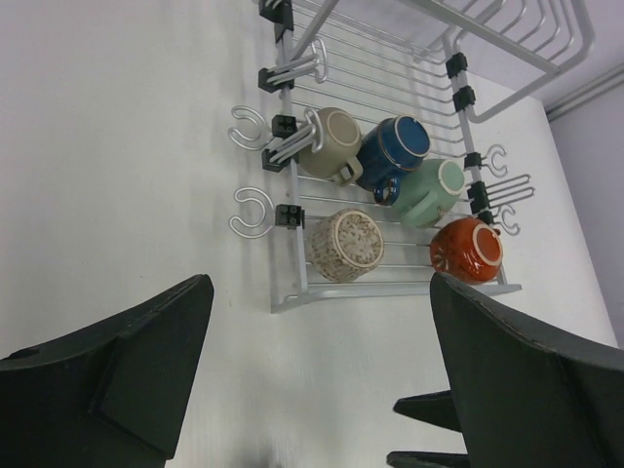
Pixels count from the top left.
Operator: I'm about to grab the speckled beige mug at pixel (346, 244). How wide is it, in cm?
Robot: 7.6
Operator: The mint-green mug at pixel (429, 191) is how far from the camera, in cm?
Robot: 43.1
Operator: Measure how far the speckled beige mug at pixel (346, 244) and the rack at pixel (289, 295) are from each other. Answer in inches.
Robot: 3.1
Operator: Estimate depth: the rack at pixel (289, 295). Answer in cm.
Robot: 38.2
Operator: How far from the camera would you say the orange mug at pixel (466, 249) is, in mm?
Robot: 427
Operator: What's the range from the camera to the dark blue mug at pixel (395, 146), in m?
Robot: 0.388
